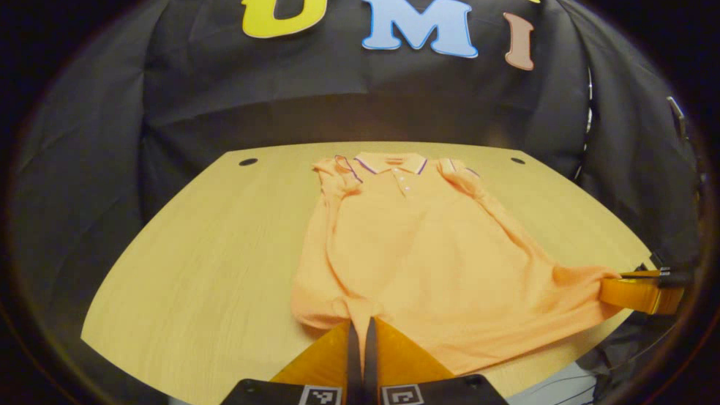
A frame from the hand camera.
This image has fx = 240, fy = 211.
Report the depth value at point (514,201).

The depth is 42.4 cm.

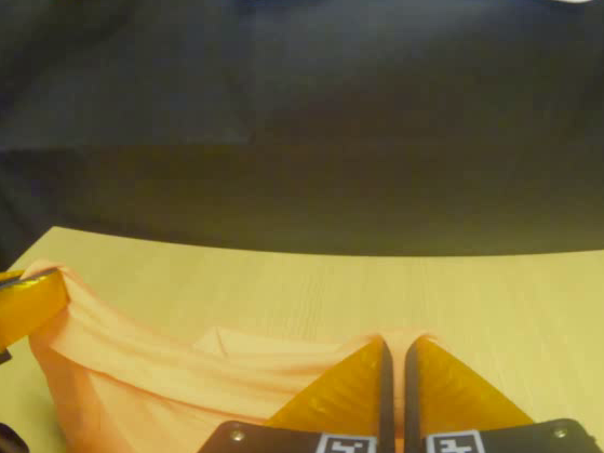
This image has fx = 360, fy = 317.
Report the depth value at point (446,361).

The depth is 11.4 cm.

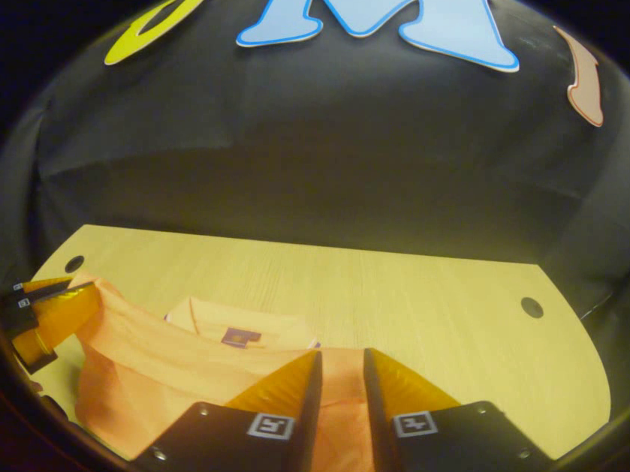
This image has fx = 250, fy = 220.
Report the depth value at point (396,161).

The depth is 27.5 cm.

